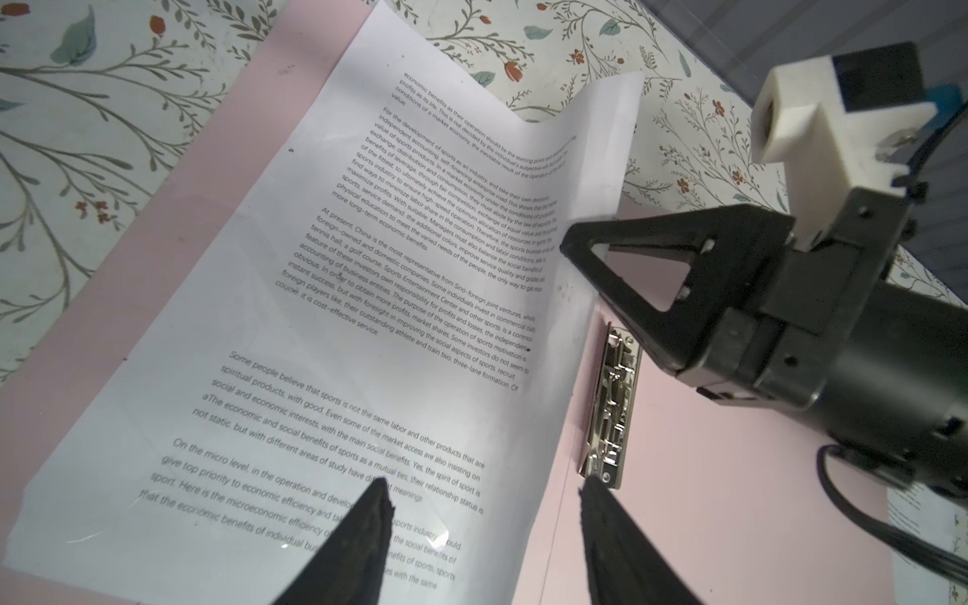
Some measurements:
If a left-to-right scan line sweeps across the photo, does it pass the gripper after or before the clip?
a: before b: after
a
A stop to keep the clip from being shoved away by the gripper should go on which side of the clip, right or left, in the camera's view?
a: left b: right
b
